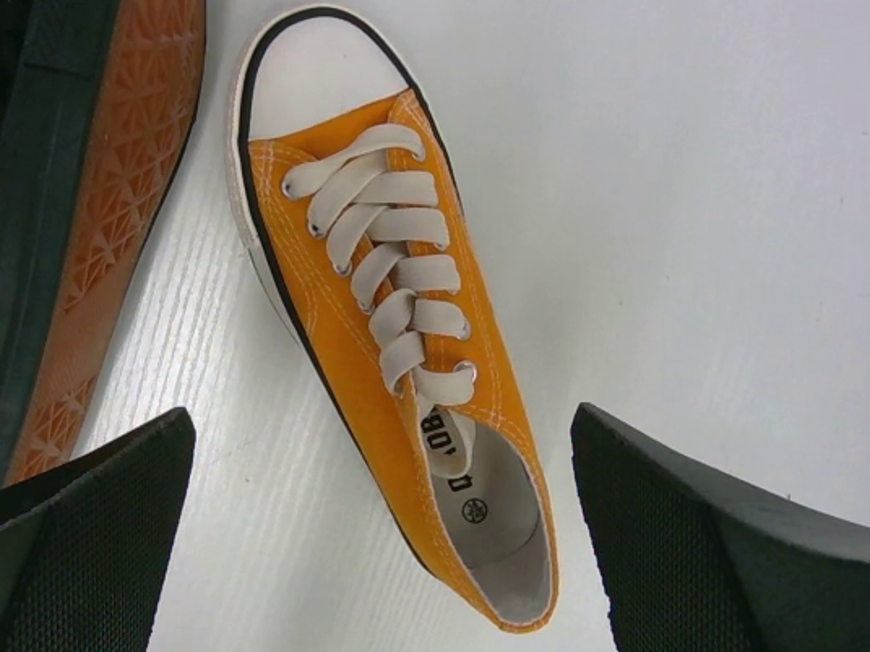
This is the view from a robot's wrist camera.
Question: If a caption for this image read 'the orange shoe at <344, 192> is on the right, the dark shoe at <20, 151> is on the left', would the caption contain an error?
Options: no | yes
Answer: no

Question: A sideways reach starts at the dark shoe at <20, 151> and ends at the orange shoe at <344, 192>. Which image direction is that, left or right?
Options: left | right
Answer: right

